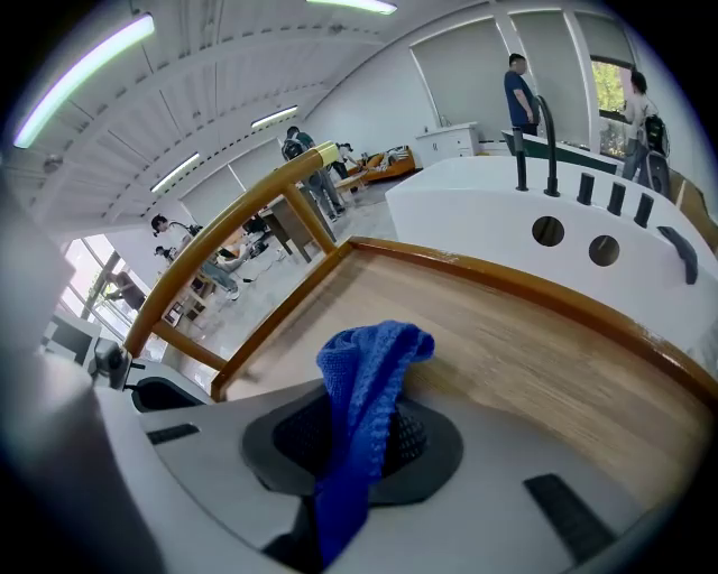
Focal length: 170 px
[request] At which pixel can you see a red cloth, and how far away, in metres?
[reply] Red cloth not found
